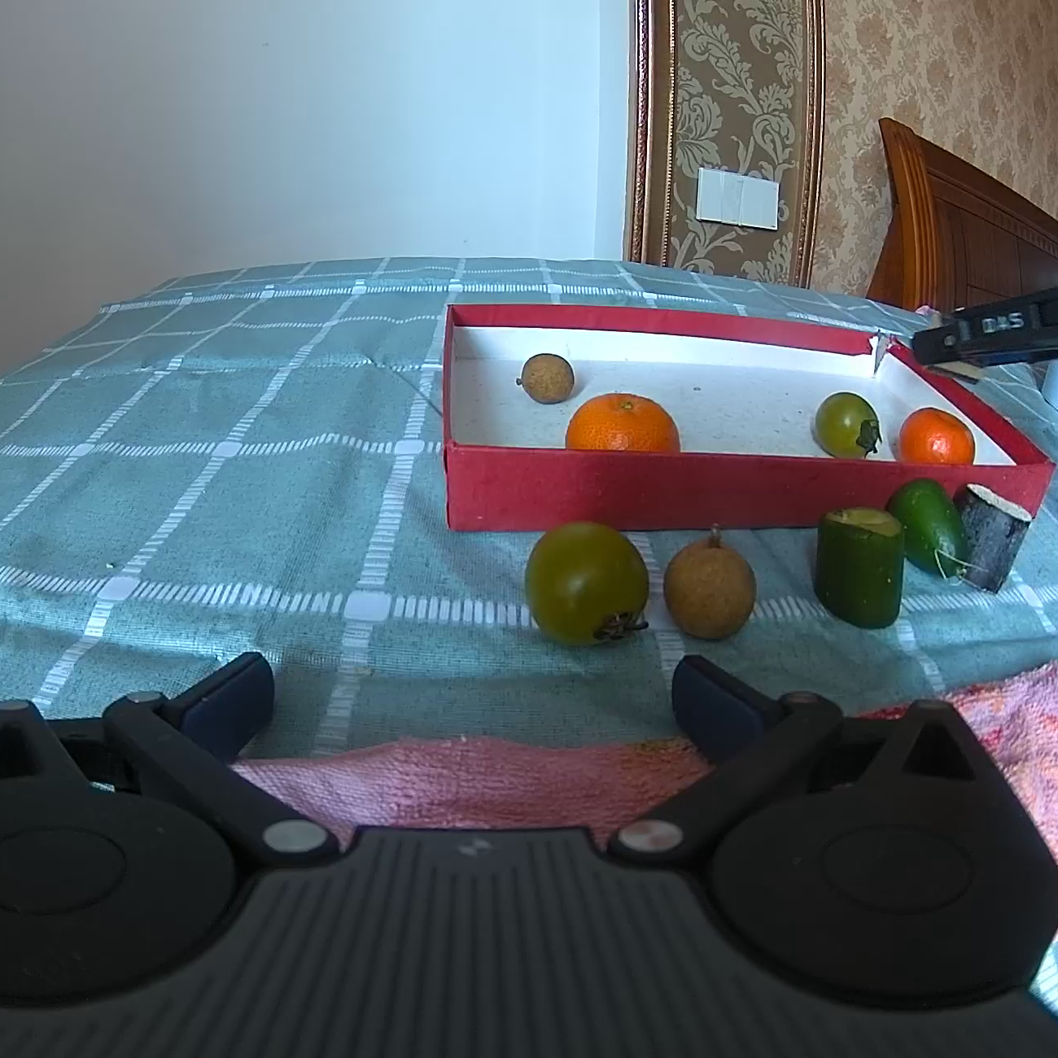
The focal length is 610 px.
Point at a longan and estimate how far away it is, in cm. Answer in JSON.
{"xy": [548, 379], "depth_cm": 29.2}
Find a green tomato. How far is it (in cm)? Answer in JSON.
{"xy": [846, 424], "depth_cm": 25.2}
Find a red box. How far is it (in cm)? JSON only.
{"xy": [653, 493], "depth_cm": 20.4}
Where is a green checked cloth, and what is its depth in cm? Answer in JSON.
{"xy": [206, 456], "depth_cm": 26.4}
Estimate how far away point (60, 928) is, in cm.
3.6
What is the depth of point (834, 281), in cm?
103.3
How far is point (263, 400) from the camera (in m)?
0.317
